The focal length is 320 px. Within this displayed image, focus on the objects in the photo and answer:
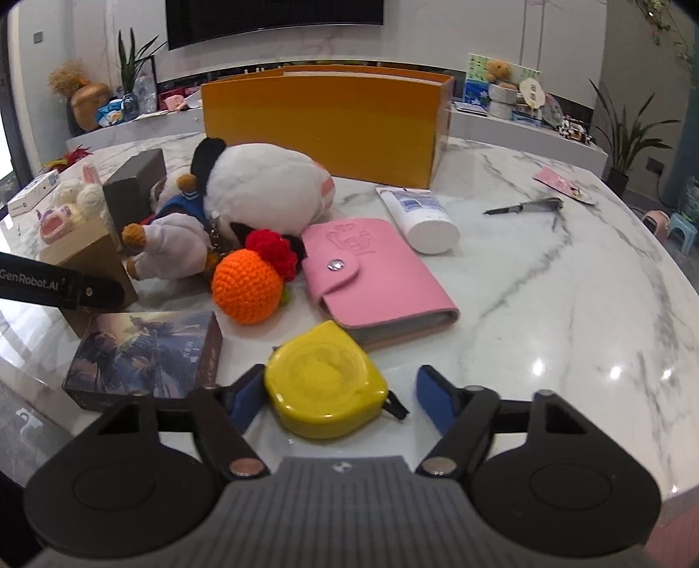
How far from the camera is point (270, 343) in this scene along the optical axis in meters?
0.180

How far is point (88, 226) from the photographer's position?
17.4cm

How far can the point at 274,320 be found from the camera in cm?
19.3

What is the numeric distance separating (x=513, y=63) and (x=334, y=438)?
1.812 meters

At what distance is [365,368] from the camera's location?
130mm

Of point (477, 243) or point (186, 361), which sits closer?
point (186, 361)

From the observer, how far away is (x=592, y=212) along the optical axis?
0.332m

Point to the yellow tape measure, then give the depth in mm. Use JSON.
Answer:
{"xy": [325, 384], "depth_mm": 125}

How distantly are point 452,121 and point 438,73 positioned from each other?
0.352 meters

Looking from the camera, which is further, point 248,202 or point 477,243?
point 477,243

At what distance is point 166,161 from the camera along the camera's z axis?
43.6cm

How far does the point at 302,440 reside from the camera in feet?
0.449

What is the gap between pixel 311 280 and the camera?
19.3 centimetres

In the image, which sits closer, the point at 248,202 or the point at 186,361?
the point at 186,361

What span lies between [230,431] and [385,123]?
30.2 cm

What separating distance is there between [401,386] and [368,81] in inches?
10.61

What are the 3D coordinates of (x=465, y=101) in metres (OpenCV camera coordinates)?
(0.614, -0.979, 1.373)

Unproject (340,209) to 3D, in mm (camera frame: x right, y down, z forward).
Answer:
(-3, -78, 296)
